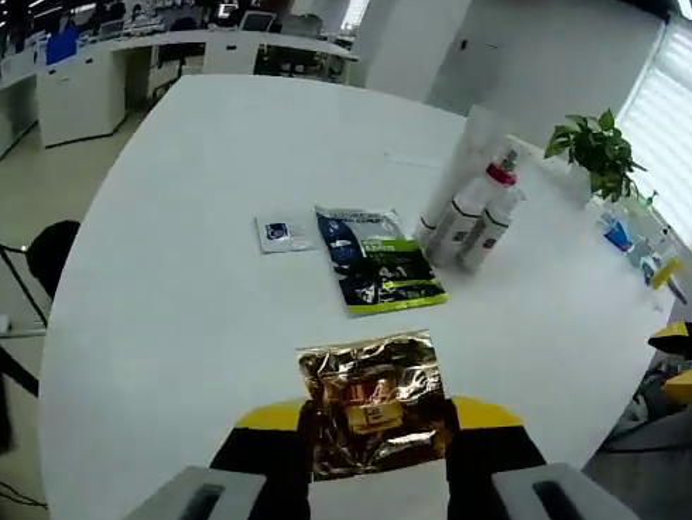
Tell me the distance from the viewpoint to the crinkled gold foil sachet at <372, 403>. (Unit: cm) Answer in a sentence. As far as I can tell, the crinkled gold foil sachet at <372, 403> is 11.5 centimetres from the camera.
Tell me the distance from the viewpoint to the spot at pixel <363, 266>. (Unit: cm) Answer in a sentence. As far as I can tell, the spot at pixel <363, 266> is 31.0 centimetres from the camera.
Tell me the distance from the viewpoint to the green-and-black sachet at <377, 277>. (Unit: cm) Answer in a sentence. As far as I can tell, the green-and-black sachet at <377, 277> is 30.3 centimetres from the camera.
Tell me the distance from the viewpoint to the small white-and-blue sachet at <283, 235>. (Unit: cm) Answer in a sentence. As far as I can tell, the small white-and-blue sachet at <283, 235> is 31.8 centimetres from the camera.
